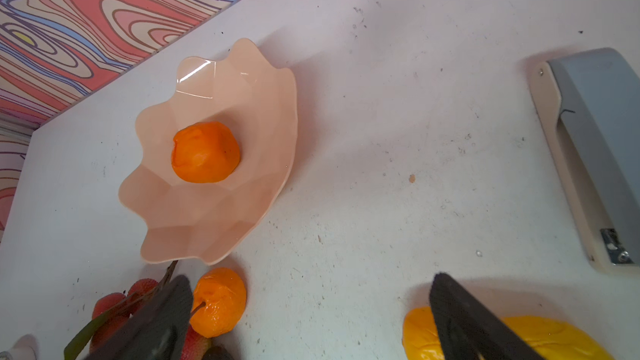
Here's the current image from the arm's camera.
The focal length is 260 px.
Query: From the wrist camera's view, on which side of the gripper, left or right, could another object sit while sharing the small orange at (206, 154)'s side?
Result: Left.
Query: Which of the grey stapler or the small orange at (206, 154) could be slid left, as the camera sees it, without getting any closer to the other?
Result: The small orange.
Query: If a grasp were aimed at the exact centre of this view, on which side of the fruit bowl at (198, 218) would the gripper close, right or left?
Result: Right.
Query: Relative to the grey stapler, is a leftward gripper move in the camera view a move toward or away from it?
Result: Away from.
Query: Cropping away the half of the image without the fruit bowl at (198, 218), which half would be kept, left or right?
Result: Left.
